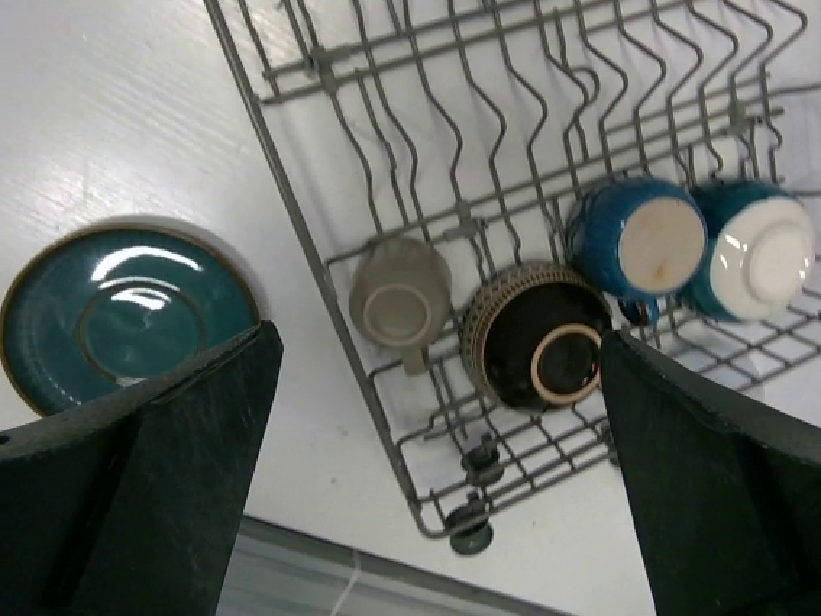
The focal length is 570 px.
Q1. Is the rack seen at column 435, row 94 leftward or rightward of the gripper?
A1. left

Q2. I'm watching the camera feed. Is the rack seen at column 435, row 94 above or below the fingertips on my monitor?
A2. Above.

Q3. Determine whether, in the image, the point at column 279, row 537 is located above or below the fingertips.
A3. Below.

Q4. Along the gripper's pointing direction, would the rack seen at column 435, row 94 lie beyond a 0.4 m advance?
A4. No.

